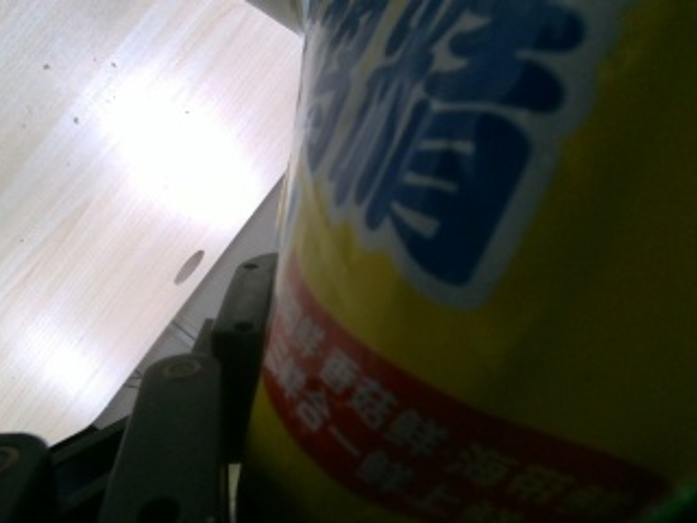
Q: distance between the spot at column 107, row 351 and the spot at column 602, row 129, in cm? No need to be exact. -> approximately 42 cm
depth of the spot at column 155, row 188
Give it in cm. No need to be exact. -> approximately 30 cm
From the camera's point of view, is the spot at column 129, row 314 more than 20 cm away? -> yes
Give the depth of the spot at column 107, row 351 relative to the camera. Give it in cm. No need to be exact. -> approximately 38 cm
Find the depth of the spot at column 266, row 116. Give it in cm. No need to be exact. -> approximately 37 cm
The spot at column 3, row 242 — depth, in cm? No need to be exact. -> approximately 22 cm
